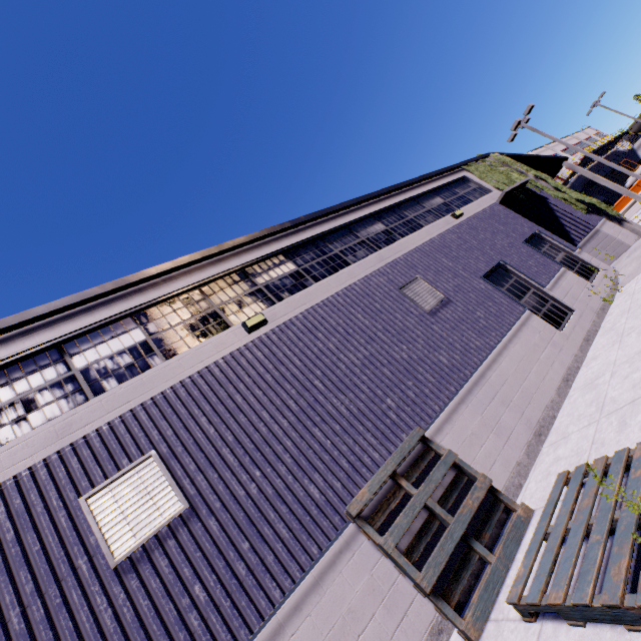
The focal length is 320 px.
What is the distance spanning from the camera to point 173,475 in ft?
15.2

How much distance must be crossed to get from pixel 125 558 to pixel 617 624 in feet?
16.3

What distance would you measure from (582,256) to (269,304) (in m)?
11.7

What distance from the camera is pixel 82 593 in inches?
146

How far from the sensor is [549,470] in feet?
17.3

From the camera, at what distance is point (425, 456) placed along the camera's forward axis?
5449 mm

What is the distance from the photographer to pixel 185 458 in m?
4.82

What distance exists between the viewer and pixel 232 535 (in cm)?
433

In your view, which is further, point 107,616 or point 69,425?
point 69,425

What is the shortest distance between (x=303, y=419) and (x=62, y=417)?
3.70 m

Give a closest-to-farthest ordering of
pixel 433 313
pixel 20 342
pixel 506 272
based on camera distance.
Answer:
1. pixel 20 342
2. pixel 433 313
3. pixel 506 272

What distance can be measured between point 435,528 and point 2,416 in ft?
21.7

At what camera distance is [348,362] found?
6.55 m

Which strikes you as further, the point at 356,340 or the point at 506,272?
the point at 506,272

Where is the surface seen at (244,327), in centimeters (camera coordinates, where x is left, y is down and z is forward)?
(153, 13, 649)

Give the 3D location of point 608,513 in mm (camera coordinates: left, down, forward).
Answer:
(-2823, 1890, 3143)

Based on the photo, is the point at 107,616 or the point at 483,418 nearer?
the point at 107,616

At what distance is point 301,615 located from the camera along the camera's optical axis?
13.0 ft

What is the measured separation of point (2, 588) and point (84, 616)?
3.22 ft

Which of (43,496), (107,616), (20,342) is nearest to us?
(107,616)

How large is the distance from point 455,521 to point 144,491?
4.35m

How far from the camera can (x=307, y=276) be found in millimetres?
8203

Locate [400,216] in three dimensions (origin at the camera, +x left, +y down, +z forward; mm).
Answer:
(-2776, -3613, 11172)
